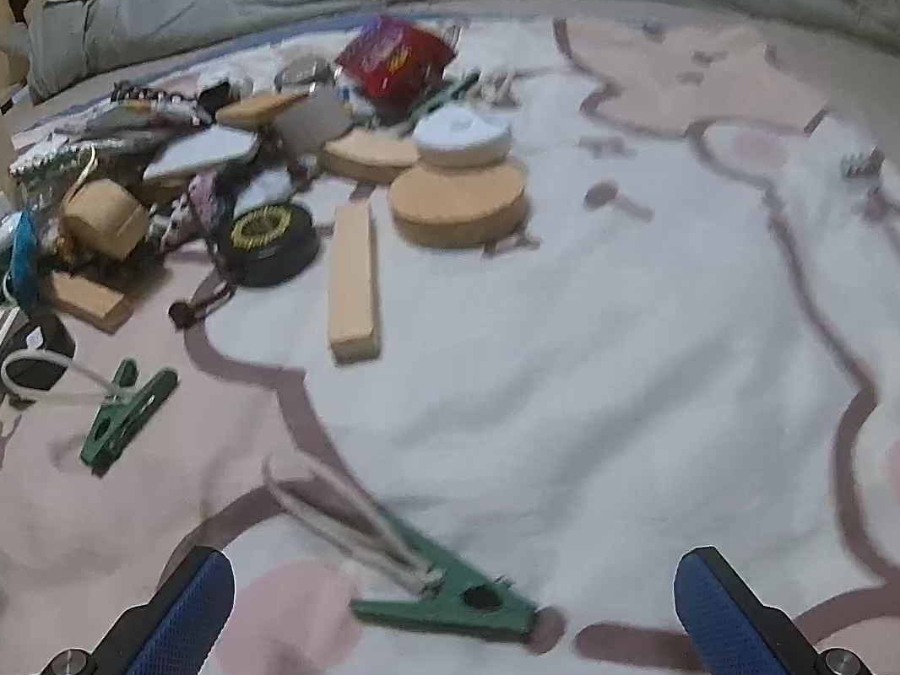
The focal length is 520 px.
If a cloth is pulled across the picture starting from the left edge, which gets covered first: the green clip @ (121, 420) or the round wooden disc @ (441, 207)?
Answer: The green clip
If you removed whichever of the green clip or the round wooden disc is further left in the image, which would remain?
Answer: The round wooden disc
